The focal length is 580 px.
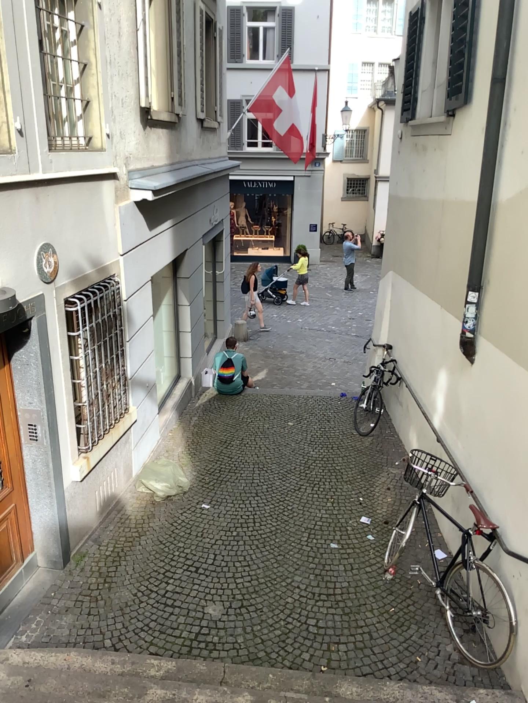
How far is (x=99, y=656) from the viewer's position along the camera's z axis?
380 centimetres

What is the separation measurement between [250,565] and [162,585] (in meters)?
0.74

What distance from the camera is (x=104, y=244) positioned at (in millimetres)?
4949

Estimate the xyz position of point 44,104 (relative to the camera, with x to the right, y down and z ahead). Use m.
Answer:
(-1.68, -1.84, 4.47)

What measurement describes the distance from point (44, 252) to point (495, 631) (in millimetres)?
3988

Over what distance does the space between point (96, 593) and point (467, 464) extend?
3091 mm

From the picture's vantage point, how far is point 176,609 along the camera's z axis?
14.4 ft

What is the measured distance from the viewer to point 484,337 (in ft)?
15.0

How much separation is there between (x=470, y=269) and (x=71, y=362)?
3.22 meters

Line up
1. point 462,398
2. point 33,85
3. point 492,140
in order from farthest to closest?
point 462,398, point 492,140, point 33,85

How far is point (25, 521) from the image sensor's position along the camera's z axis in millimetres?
4527

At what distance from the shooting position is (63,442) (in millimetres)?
4512

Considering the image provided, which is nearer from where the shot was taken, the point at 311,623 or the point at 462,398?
the point at 311,623

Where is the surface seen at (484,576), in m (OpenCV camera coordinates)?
(1.58, 1.67, 4.18)

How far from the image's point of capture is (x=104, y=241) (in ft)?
16.2

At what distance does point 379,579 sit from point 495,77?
13.0 ft

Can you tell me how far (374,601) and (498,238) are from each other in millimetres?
2926

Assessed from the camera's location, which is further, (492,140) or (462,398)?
(462,398)

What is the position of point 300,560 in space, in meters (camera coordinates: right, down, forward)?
(0.32, 1.86, 5.00)

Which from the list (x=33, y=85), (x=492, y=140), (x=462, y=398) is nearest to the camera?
(x=33, y=85)

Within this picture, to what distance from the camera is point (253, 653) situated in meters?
3.89

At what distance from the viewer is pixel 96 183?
4.69 metres
